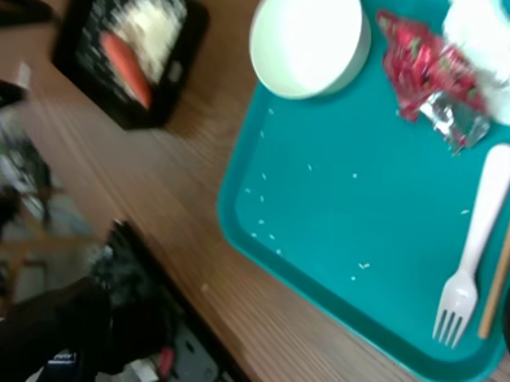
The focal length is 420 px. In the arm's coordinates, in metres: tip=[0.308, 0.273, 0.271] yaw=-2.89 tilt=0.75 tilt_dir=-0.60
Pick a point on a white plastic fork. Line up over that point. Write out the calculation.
White plastic fork: pixel (458, 299)
Where the gripper would land: (488, 226)
Error right in the picture ~ -0.023 m
Error up in the picture ~ -0.057 m
Picture right, in the arm's axes = (cos(yaw), sin(yaw)) = (cos(-2.89), sin(-2.89)) = (-0.969, -0.249)
Picture up, in the arm's axes = (-sin(yaw), cos(yaw)) = (0.249, -0.969)
Move = error right * picture right + error up * picture up = -0.023 * (-0.969, -0.249) + (-0.057) * (0.249, -0.969) = (0.008, 0.061) m
Target = tip + move = (0.308, 0.273) + (0.008, 0.061) = (0.316, 0.334) m
Length of the move = sqrt(0.008**2 + 0.061**2) = 0.062 m
Lined up before moving (within 0.02 m)? 0.062 >= 0.02, so no
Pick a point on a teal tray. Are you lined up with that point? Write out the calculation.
Teal tray: pixel (349, 188)
Where the gripper would land: (488, 226)
Error right in the picture ~ -0.120 m
Error up in the picture ~ 0.029 m
Picture right, in the arm's axes = (cos(yaw), sin(yaw)) = (cos(-2.89), sin(-2.89)) = (-0.969, -0.249)
Picture up, in the arm's axes = (-sin(yaw), cos(yaw)) = (0.249, -0.969)
Move = error right * picture right + error up * picture up = -0.120 * (-0.969, -0.249) + 0.029 * (0.249, -0.969) = (0.124, 0.002) m
Target = tip + move = (0.308, 0.273) + (0.124, 0.002) = (0.432, 0.275) m
Length of the move = sqrt(0.124**2 + 0.002**2) = 0.124 m
Lined up (within 0.02 m)? 0.124 >= 0.02, so no
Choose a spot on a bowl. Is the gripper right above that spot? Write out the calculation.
Bowl: pixel (312, 30)
Where the gripper would land: (488, 226)
Error right in the picture ~ -0.158 m
Error up in the picture ~ 0.186 m
Picture right, in the arm's axes = (cos(yaw), sin(yaw)) = (cos(-2.89), sin(-2.89)) = (-0.969, -0.249)
Picture up, in the arm's axes = (-sin(yaw), cos(yaw)) = (0.249, -0.969)
Move = error right * picture right + error up * picture up = -0.158 * (-0.969, -0.249) + 0.186 * (0.249, -0.969) = (0.199, -0.141) m
Target = tip + move = (0.308, 0.273) + (0.199, -0.141) = (0.507, 0.132) m
Length of the move = sqrt(0.199**2 + (-0.141)**2) = 0.244 m
Lined up (within 0.02 m)? 0.244 >= 0.02, so no
